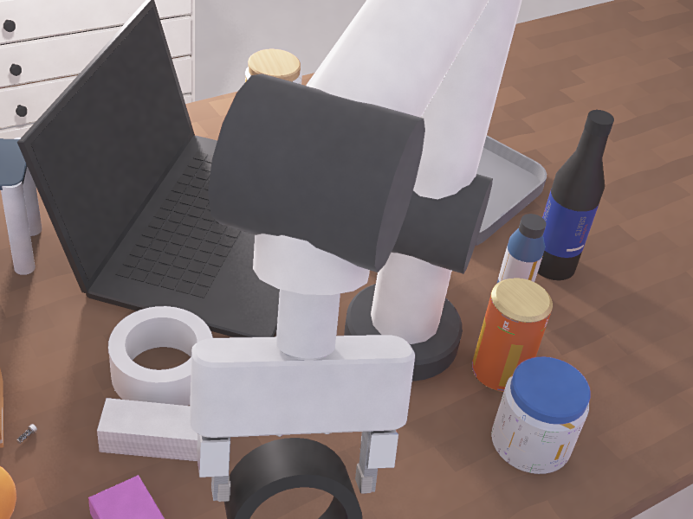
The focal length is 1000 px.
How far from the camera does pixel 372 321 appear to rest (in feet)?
3.71

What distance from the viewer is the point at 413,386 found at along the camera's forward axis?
1.12m

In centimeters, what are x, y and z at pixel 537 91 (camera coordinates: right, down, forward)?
(30.7, -27.1, 160.0)

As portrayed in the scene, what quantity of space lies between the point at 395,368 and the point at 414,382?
43.2 centimetres

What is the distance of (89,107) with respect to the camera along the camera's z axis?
114.3cm

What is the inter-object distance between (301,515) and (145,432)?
17.5 centimetres

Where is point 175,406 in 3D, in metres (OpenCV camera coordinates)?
(-0.175, 0.151, 1.017)

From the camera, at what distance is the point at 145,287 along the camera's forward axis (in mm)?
1170

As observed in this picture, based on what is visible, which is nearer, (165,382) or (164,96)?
(165,382)

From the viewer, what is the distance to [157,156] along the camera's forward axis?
4.266 feet

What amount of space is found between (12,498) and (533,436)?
50.3 cm

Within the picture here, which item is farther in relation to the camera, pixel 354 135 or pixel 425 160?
pixel 425 160

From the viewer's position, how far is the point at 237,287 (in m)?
1.19

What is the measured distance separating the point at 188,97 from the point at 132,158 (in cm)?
140.7

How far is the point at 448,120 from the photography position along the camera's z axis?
0.94 m

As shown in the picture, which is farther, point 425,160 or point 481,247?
point 481,247

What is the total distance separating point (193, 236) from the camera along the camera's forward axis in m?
1.24

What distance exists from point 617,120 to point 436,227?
2.272 feet

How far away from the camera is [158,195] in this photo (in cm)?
129.5

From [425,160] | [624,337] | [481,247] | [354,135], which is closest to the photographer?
[354,135]

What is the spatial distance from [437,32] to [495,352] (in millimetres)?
475

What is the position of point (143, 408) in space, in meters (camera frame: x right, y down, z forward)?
(-0.206, 0.152, 1.011)

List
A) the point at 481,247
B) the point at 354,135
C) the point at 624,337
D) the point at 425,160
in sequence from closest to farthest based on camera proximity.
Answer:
the point at 354,135
the point at 425,160
the point at 624,337
the point at 481,247
